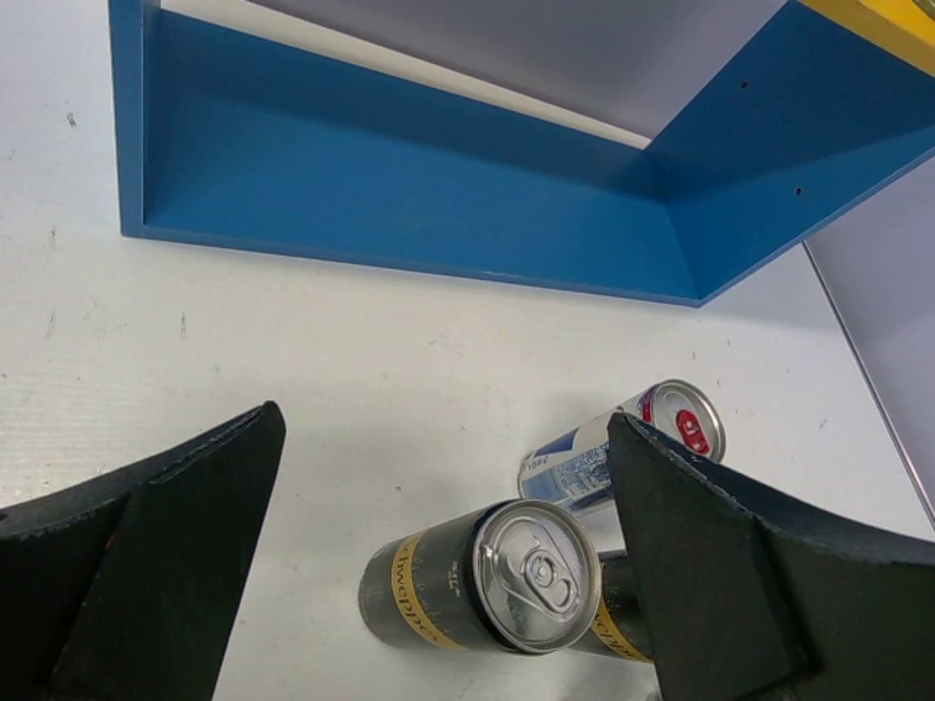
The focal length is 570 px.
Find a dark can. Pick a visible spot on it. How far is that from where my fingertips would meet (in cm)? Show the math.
Where the fingertips would meet: at (442, 422), depth ≈ 14.9 cm
Dark can: at (501, 577), depth ≈ 20.4 cm
Ahead = object depth - fingertip depth = 20.4 - 14.9 = 5.5 cm
Right of the fingertips ≈ 1.9 cm
Down from the fingertips ≈ 6.2 cm
Total distance = √(ahead² + right² + down²) = √(5.5² + 1.9² + 6.2²) = 8.5 cm
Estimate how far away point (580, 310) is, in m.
0.50
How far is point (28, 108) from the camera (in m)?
0.35
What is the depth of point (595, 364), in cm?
48.0
